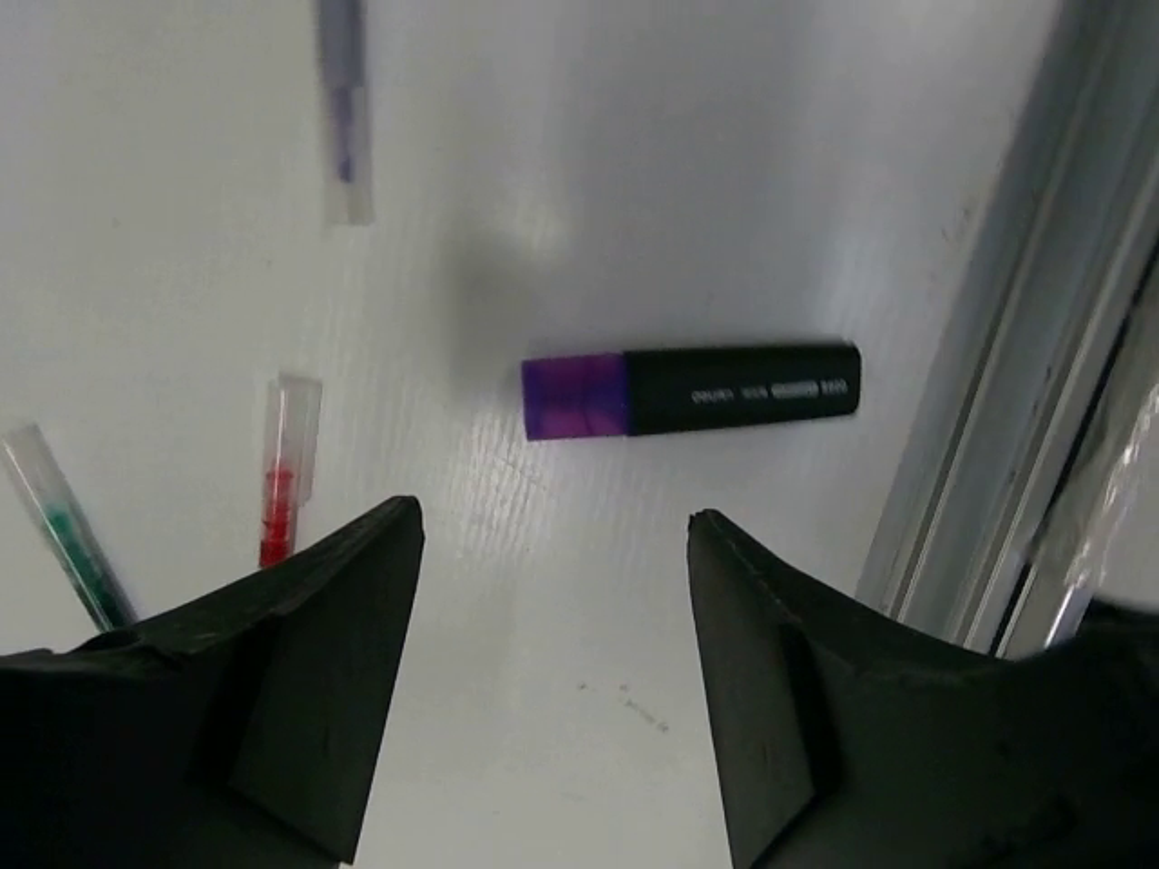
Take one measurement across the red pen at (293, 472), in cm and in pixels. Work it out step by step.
Physical size: about 1.6 cm
Edge pixels: (265, 470), (312, 474)
Size in the image = sqrt((312 - 265)^2 + (474 - 470)^2) = 47 px
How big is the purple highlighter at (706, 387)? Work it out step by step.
Physical size: about 10.4 cm
Edge pixels: (523, 401), (861, 377)
Size in the image = sqrt((861 - 523)^2 + (401 - 377)^2) = 339 px
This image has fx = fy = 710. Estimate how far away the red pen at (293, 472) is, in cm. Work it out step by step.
Depth = focal length * physical size / size in the image = 710 * 1.6 / 47 = 24.2 cm
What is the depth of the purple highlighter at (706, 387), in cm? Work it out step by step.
Depth = focal length * physical size / size in the image = 710 * 10.4 / 339 = 21.8 cm
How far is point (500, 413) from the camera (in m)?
0.234
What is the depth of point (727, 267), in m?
0.219
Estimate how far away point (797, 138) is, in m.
0.207
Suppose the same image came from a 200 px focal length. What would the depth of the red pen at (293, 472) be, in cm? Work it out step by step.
Depth = focal length * physical size / size in the image = 200 * 1.6 / 47 = 6.8 cm
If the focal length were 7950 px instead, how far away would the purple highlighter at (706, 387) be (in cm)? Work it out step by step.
Depth = focal length * physical size / size in the image = 7950 * 10.4 / 339 = 243.9 cm
